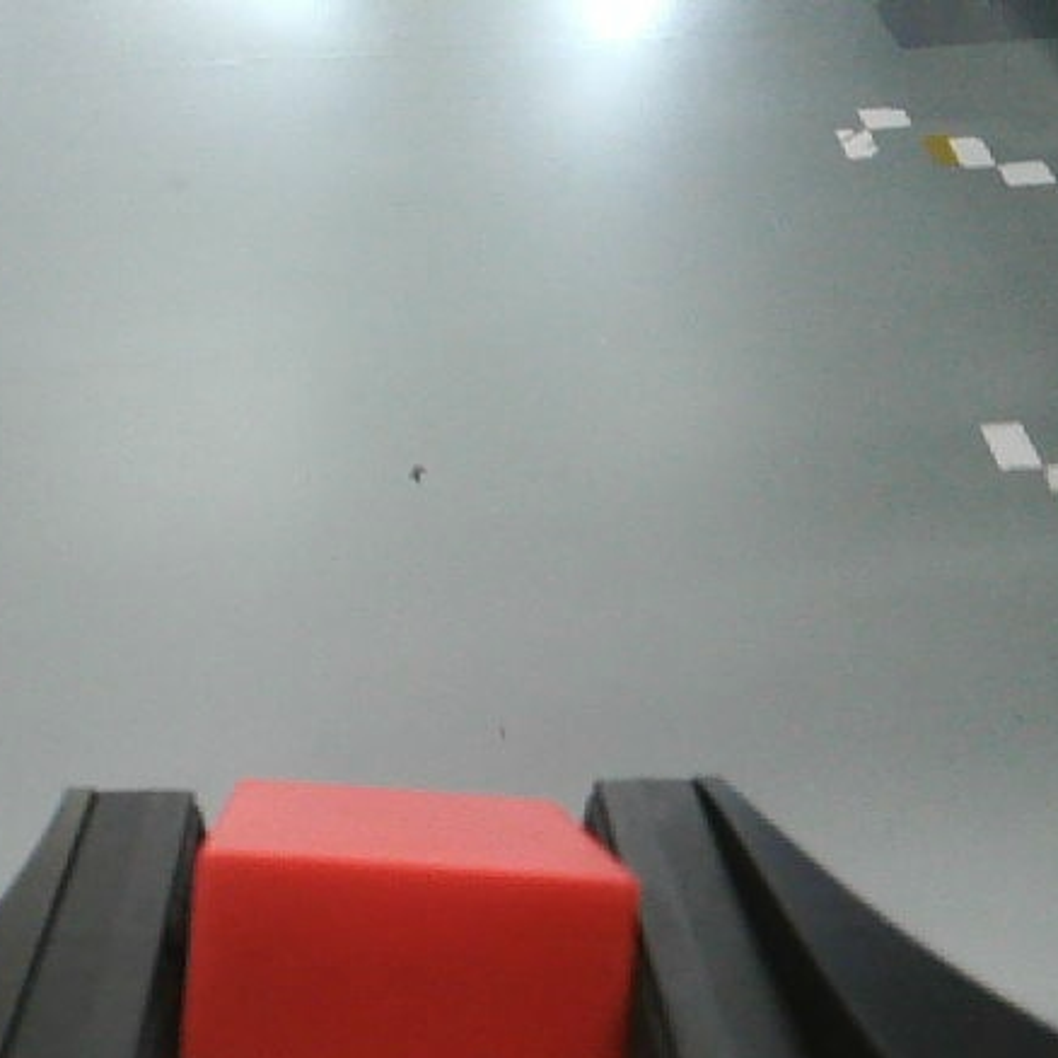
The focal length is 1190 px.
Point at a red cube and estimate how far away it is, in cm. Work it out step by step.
Location: (414, 960)
Opposite edges: (189, 971), (634, 971)
Size in the image = 634 - 189 = 445 px
Physical size ≈ 3.0 cm
Distance = focal length × physical size / size in the image = 1190 × 3.0 / 445 = 8.0 cm
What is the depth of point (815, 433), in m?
1.39
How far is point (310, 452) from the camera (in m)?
1.37
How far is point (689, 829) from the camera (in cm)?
10.1
